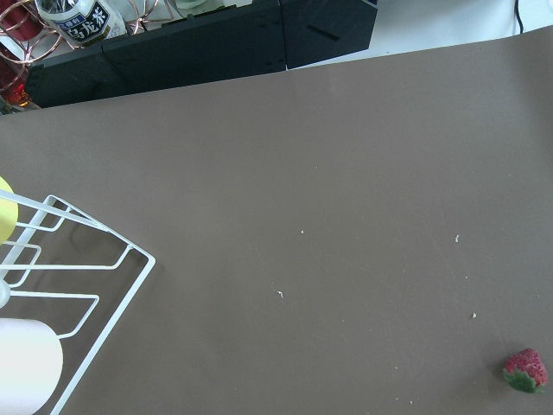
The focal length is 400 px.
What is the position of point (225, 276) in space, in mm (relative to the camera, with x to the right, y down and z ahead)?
(-49, 64, 389)

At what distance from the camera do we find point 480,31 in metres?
0.535

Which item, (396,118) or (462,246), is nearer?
(462,246)

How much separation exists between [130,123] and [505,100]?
0.390 metres

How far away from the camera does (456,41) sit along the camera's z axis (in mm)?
534

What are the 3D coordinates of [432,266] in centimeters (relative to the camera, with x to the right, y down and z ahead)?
(14.6, 5.3, 37.7)

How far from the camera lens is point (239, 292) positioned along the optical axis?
385 millimetres

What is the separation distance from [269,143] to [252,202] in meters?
0.064

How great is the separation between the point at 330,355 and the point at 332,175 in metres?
0.171

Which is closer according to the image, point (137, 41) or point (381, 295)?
point (381, 295)

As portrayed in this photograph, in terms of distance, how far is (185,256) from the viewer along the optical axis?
397 millimetres

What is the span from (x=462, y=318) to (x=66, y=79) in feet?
1.512

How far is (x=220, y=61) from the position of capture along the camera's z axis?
0.454m

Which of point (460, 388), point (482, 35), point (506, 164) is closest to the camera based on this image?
point (460, 388)

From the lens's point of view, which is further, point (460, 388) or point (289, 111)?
point (289, 111)

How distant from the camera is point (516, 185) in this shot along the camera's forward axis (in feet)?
1.269

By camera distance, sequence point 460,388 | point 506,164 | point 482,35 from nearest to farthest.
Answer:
point 460,388
point 506,164
point 482,35

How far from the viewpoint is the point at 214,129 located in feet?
1.387

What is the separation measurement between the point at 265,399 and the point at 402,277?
0.167 metres

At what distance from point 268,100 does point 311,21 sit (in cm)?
9.7

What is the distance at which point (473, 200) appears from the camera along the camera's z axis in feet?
1.269

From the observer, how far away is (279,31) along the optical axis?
1.415ft

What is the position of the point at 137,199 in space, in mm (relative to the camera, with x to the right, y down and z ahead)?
(-143, -11, 413)
